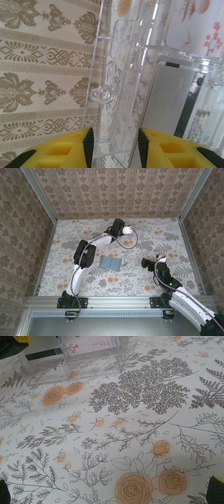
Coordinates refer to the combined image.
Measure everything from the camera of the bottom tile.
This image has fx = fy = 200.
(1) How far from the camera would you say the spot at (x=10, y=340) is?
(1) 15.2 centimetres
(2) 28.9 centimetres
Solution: 2
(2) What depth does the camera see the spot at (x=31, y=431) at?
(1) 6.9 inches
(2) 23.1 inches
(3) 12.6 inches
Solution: 3
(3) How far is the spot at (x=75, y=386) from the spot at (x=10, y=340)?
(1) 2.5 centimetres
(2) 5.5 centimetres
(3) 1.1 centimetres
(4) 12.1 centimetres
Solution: 4
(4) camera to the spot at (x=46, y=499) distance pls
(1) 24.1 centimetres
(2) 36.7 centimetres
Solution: 1
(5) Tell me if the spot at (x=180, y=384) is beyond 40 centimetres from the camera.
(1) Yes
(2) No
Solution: 2
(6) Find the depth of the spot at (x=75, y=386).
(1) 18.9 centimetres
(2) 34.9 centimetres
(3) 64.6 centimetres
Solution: 2
